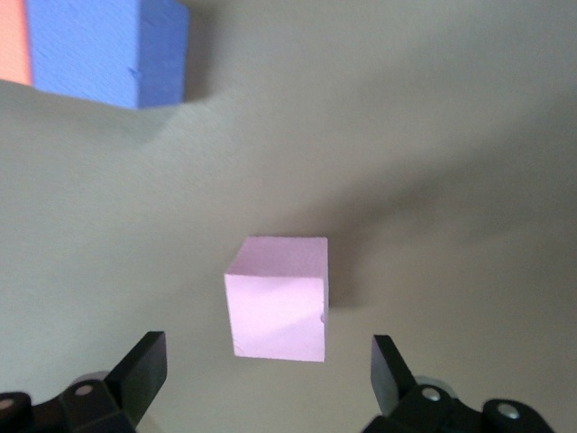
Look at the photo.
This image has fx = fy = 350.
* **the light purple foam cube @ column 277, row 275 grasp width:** 2.4 inches
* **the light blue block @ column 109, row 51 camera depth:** 6.9 inches
